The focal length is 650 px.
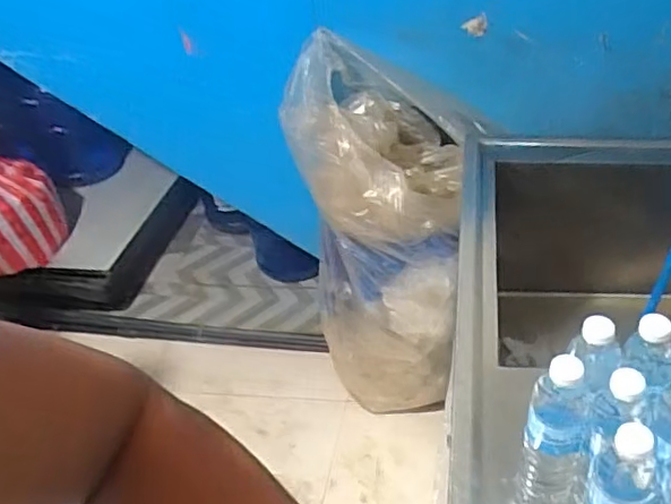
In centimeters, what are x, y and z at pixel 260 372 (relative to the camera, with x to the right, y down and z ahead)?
(-19.5, 33.7, 188.9)

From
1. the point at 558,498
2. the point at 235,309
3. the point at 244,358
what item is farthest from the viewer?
the point at 235,309

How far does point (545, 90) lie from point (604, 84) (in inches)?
5.80

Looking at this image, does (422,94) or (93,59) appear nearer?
(422,94)

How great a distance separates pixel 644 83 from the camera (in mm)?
1342

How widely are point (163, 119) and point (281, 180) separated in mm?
332

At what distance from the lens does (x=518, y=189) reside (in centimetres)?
129.8

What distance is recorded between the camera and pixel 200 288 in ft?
7.257

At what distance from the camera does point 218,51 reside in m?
1.553

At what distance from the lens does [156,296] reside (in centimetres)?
220.2

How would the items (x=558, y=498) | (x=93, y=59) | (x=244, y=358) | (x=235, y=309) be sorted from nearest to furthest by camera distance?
(x=558, y=498), (x=93, y=59), (x=244, y=358), (x=235, y=309)

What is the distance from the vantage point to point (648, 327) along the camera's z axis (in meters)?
0.591

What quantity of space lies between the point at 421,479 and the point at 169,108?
3.531 ft

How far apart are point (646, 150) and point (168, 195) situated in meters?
1.644

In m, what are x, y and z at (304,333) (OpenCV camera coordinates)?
(-0.079, 0.243, 1.976)

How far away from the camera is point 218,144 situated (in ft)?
5.479

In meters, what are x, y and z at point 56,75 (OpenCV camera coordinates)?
(-0.606, -0.395, 1.650)

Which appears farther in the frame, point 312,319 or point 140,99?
point 312,319

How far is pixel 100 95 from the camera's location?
5.457ft

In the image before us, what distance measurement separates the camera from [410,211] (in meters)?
1.298

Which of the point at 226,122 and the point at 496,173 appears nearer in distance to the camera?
the point at 496,173

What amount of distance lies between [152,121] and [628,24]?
3.662ft

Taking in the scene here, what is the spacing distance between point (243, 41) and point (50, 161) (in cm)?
112.0
